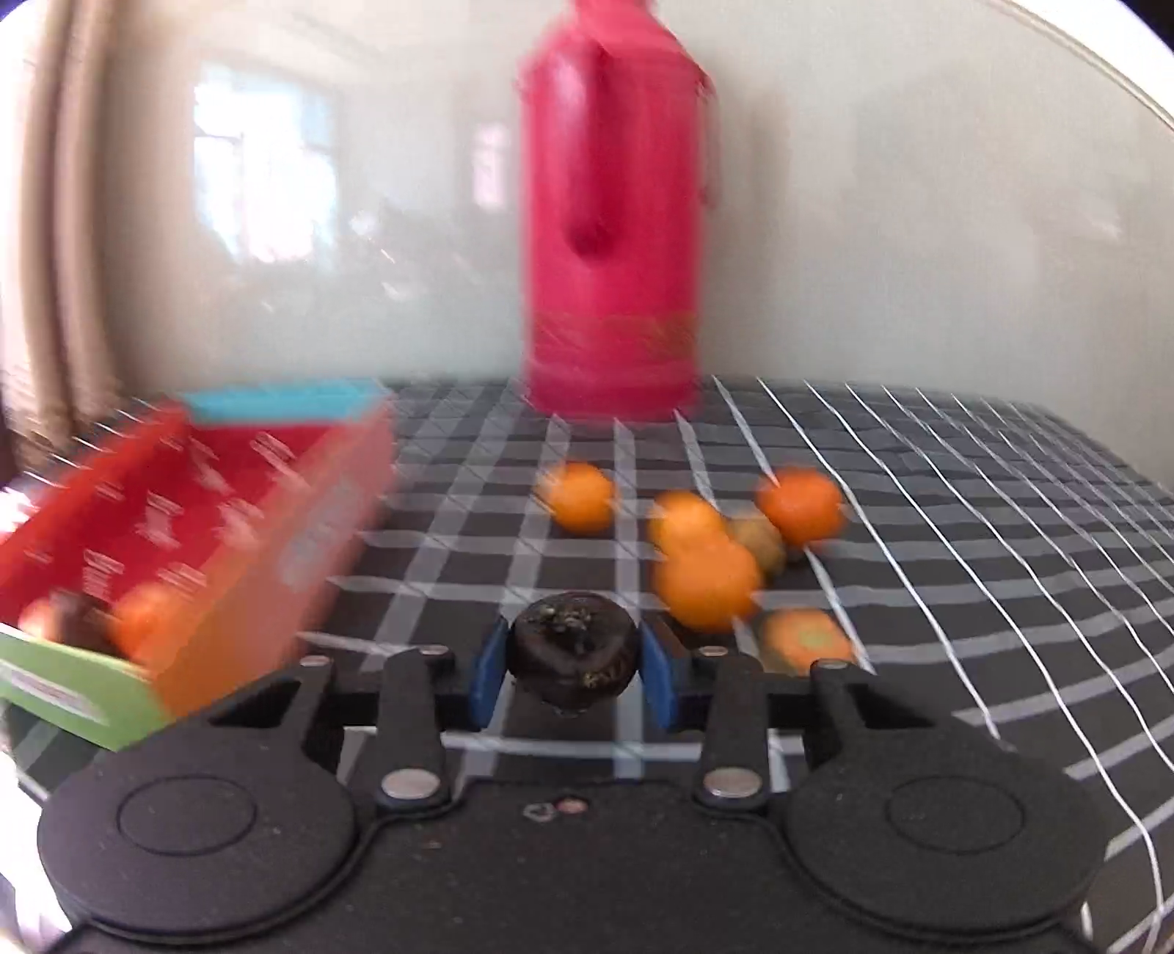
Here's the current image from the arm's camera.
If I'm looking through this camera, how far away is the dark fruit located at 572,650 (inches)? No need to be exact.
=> 5 inches
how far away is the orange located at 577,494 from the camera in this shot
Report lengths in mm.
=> 261 millimeters
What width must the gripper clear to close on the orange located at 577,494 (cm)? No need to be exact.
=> 4 centimeters
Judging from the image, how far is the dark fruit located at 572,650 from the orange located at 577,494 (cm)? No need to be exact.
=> 15 centimeters
